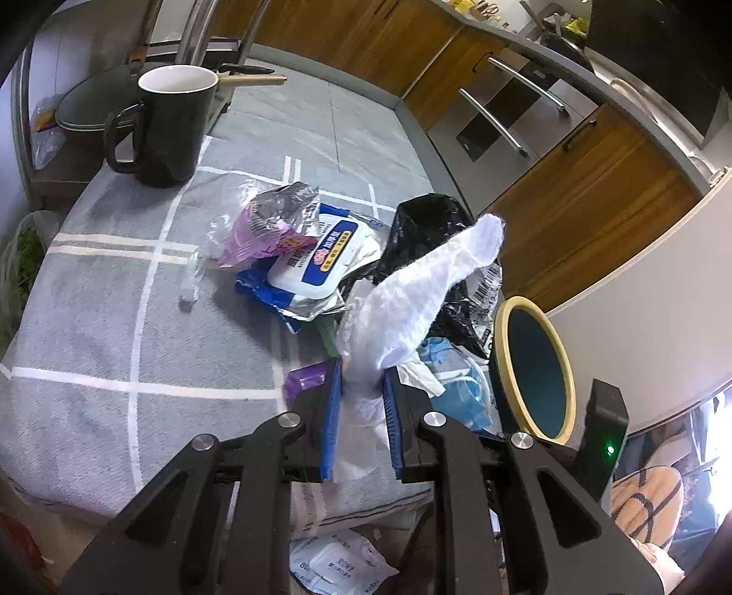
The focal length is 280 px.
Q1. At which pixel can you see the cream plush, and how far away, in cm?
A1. I don't see the cream plush anywhere in the frame.

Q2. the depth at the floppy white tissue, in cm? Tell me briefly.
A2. Looks like 9.2 cm.

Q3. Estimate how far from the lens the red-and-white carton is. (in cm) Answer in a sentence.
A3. I'd need a view that shows the red-and-white carton, and this one doesn't.

